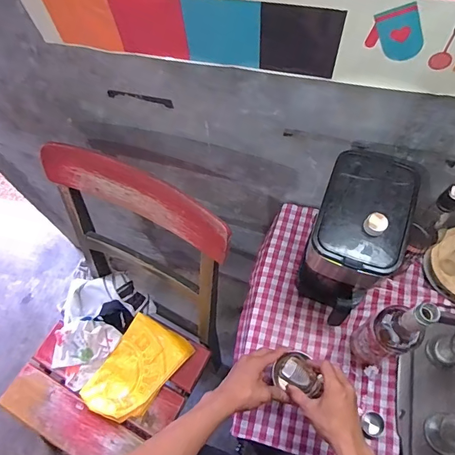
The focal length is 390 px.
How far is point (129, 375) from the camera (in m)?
0.95
